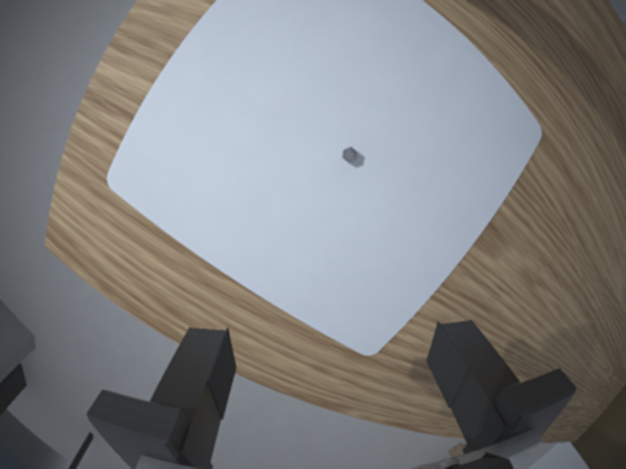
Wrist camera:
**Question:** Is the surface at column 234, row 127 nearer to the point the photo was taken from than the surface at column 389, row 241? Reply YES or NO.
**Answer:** YES

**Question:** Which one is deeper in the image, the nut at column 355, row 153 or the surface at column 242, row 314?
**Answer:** the surface at column 242, row 314

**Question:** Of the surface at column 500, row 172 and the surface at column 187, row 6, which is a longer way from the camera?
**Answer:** the surface at column 500, row 172

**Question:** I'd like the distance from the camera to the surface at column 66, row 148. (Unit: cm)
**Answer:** 16.8 centimeters

